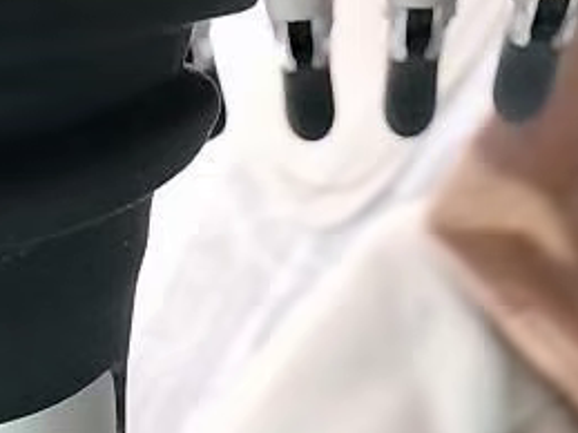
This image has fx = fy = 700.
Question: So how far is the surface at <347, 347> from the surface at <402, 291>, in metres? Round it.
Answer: 0.07 metres

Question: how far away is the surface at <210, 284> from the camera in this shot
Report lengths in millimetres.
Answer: 1200 millimetres

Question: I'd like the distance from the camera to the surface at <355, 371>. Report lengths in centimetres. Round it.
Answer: 46 centimetres

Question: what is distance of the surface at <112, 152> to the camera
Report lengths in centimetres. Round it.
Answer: 6 centimetres

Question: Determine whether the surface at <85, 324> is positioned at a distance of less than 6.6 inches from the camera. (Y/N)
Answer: Y

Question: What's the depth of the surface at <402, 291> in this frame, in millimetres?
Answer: 506 millimetres

